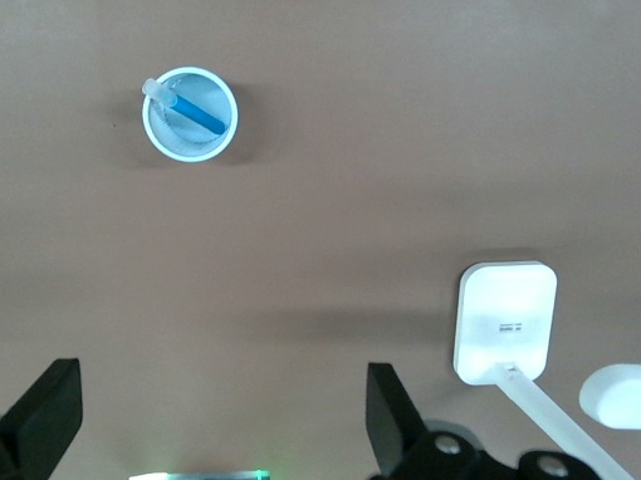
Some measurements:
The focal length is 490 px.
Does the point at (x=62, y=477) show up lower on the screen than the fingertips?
Yes
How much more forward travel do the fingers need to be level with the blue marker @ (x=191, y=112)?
35.2 centimeters
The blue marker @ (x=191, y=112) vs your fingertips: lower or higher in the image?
Higher
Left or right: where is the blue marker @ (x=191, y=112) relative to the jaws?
Left
